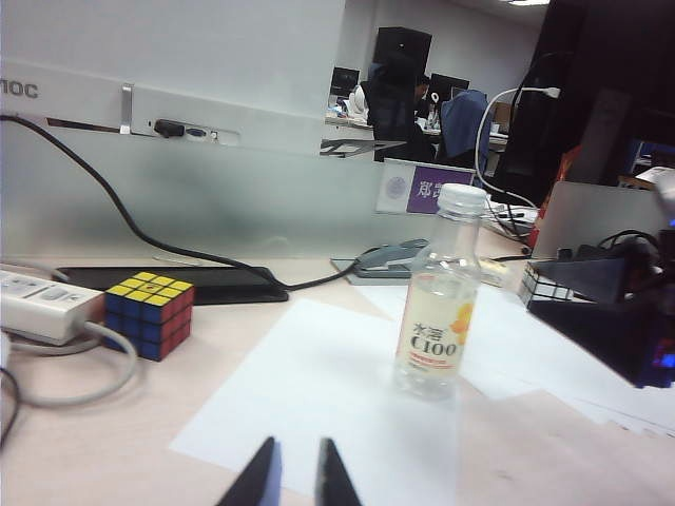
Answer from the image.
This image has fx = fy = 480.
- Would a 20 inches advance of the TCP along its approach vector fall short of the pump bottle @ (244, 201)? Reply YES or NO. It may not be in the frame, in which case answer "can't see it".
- can't see it
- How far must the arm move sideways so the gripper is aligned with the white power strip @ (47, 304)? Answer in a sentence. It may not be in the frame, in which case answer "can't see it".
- Laterally, the white power strip @ (47, 304) lies away from the gripper tips by 10.0 inches to the left.
